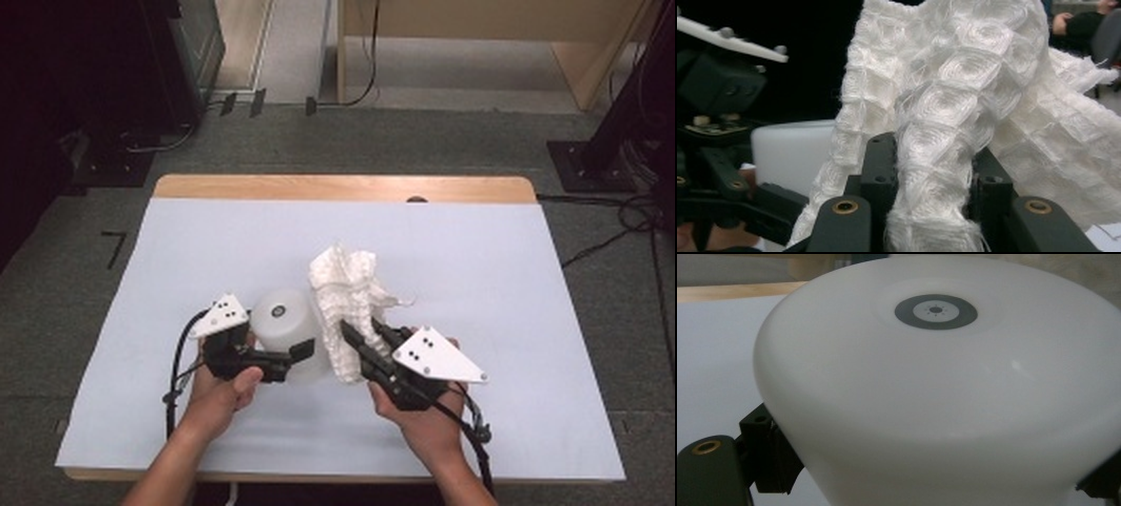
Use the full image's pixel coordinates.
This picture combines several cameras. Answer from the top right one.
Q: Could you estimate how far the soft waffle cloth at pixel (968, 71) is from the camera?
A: 8.9 centimeters
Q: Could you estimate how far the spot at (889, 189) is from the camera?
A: 7.8 centimeters
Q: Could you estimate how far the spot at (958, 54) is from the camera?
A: 9.1 centimeters
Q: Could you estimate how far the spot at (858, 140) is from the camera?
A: 12.6 centimeters
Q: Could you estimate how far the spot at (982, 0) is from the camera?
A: 9.8 centimeters
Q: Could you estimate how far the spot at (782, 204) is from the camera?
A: 13.8 centimeters
